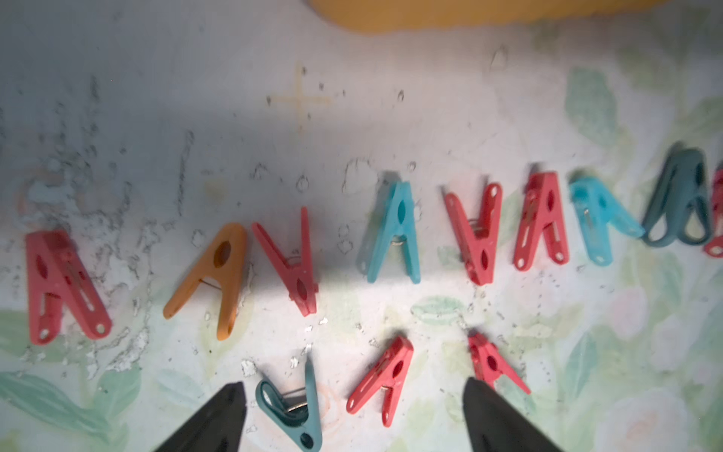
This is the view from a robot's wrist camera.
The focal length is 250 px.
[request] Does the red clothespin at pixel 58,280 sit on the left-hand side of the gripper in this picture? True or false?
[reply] True
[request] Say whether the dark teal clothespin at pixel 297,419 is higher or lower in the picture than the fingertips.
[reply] Lower
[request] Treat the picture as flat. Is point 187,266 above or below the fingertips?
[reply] Above
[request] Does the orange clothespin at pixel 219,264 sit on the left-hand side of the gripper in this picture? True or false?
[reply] True
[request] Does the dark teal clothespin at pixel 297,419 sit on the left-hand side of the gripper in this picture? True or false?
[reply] True
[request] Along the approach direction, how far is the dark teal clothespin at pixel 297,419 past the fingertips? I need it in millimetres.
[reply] ~31 millimetres
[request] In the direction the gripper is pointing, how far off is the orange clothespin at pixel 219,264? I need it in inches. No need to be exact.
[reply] ~2 inches
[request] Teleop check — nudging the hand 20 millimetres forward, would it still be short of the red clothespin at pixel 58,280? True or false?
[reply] True
